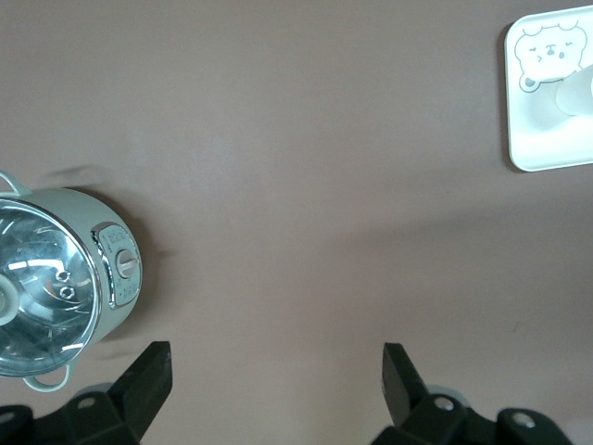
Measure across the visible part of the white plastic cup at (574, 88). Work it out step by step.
True span ~ 5.8 cm
Endpoints: (574, 72), (574, 115)
Span in pixels = 115 - 72 = 43 px
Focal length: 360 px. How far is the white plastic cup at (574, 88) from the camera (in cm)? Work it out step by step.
Distance = focal length * true span / span in pixels = 360 * 5.8 / 43 = 48.6 cm
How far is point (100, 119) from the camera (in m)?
0.552
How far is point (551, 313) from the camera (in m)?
0.587
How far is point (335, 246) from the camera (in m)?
0.576
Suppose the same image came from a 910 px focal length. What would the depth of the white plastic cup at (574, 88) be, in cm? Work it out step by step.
Distance = focal length * true span / span in pixels = 910 * 5.8 / 43 = 122.7 cm
